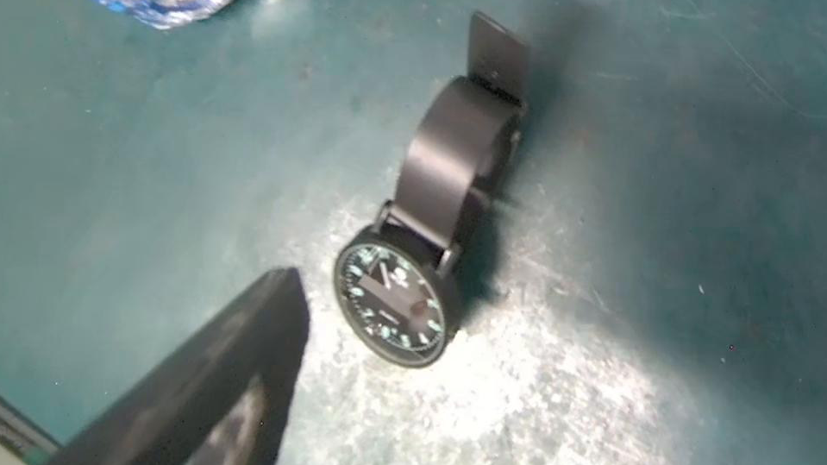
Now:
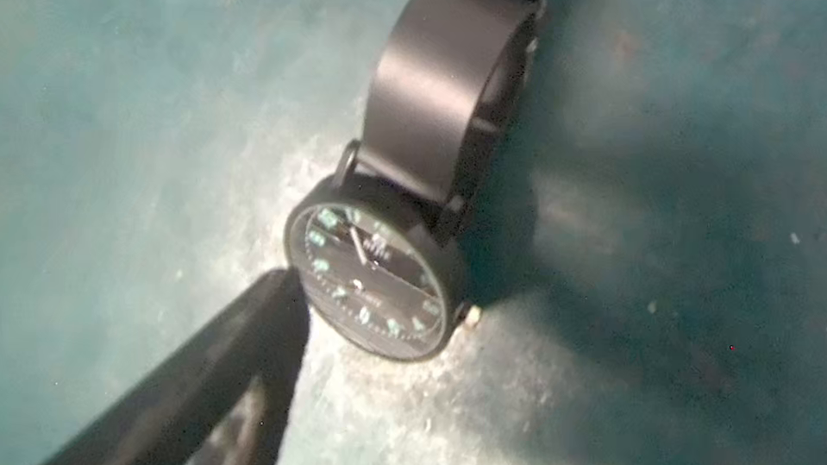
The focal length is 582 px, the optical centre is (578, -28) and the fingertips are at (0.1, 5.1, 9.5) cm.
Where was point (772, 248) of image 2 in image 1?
[684, 296]
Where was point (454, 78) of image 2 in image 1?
[459, 159]
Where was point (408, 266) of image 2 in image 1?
[420, 294]
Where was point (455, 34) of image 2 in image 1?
[462, 128]
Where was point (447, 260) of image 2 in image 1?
[448, 291]
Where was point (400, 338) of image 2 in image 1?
[410, 350]
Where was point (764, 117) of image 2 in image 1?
[683, 196]
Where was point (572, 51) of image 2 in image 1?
[546, 139]
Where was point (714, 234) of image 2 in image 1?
[643, 282]
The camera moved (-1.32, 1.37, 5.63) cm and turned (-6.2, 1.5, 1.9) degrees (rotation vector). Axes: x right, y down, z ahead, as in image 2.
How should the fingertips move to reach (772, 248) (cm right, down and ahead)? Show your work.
Match in image 1: (684, 296)
Lens distortion: small
With the camera's turn undone = (684, 296) rotated by (6.2, -1.5, -1.9) degrees = (672, 214)
Shift in x = 672 − 772 = -100 px
Pixels from centre = 672 − 578 = 94 px
Depth = (focal length × move right − pixels from centre × move ahead) ÷ shift = (582 × (-1.32) − 94 × 5.63) ÷ (-100) = (-768.24 − 529.22) ÷ (-100) = -1297.46 ÷ (-100) = 13.0 cm
Right of the camera ≈ 4.3 cm
Down from the camera ≈ 5.8 cm
Offset = (right, down, depth) − fingertips = (4.3, 5.8, 13.0) − (0.1, 5.1, 9.5) = (4.2, 0.7, 3.5) cm
Between the fingers? no
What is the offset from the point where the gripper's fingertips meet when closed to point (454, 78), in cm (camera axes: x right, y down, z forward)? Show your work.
Match in image 1: (459, 159)
Lens distortion: small, but non-square pixels can throw off triangulation
Depth ≈ 10.7 cm
Right of the camera ≈ -2.3 cm
Down from the camera ≈ 1.8 cm
Offset = (right, down, depth) − fingertips = (-2.3, 1.8, 10.7) − (0.1, 5.1, 9.5) = (-2.4, -3.3, 1.2) cm
Between the fingers? no
